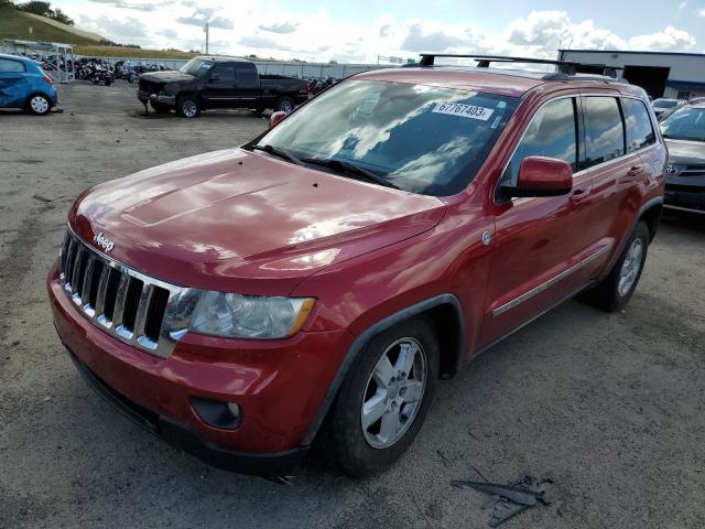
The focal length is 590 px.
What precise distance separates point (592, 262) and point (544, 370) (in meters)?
0.89

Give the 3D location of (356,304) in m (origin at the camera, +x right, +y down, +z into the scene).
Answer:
(0.01, 0.16, 2.28)

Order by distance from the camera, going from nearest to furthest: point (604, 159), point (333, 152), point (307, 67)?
point (333, 152) < point (604, 159) < point (307, 67)

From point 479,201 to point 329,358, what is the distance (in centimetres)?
123

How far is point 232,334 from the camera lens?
2.15 m

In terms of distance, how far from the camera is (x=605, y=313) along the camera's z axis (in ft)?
16.6

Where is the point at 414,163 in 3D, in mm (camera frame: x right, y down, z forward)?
(338, -547, 3186)

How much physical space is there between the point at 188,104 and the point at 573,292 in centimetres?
1742

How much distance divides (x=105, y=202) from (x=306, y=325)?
1.36m

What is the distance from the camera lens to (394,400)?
274 centimetres

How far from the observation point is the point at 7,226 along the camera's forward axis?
20.2ft

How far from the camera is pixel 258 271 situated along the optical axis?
220 centimetres

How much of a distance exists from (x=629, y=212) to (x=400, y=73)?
2133mm

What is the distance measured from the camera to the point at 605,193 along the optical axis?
162 inches

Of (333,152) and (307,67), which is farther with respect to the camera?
(307,67)

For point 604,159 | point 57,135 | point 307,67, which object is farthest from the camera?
point 307,67

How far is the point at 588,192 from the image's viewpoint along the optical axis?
389cm

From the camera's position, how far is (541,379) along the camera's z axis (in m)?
3.87

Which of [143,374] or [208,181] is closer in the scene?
[143,374]

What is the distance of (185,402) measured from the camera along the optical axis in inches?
85.7

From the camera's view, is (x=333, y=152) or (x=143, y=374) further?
(x=333, y=152)

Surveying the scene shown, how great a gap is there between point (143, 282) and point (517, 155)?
81.3 inches

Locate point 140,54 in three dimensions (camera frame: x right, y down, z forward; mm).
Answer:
(-27843, -27553, 77125)
